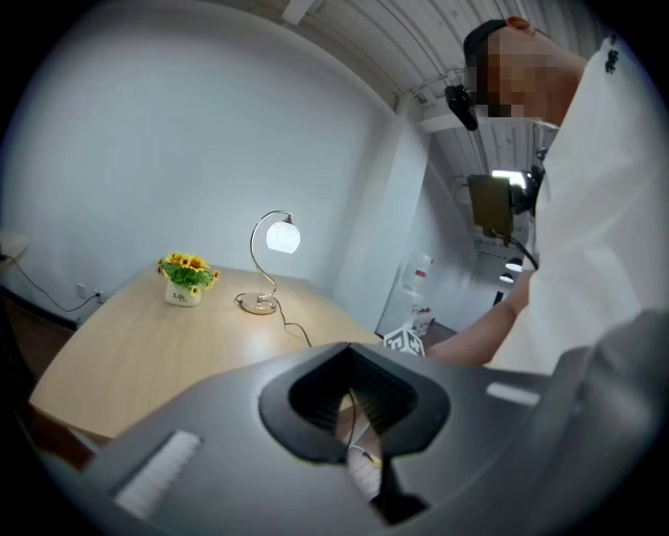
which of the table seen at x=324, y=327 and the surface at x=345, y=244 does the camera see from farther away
the surface at x=345, y=244
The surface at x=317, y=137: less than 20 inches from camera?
no
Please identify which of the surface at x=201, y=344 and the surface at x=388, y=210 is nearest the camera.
the surface at x=201, y=344
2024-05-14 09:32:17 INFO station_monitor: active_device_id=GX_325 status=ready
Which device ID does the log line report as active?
The active device ID is GX_325.
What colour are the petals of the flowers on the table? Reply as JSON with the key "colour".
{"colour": "yellow"}
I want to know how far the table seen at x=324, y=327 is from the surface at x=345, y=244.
around 34.3 inches
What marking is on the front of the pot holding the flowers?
Dark lettering
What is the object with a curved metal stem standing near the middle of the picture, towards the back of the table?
It is a desk lamp with a white shade.
